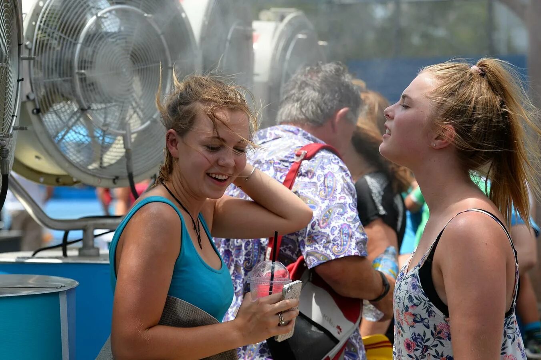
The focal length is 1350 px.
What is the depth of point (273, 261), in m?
3.534
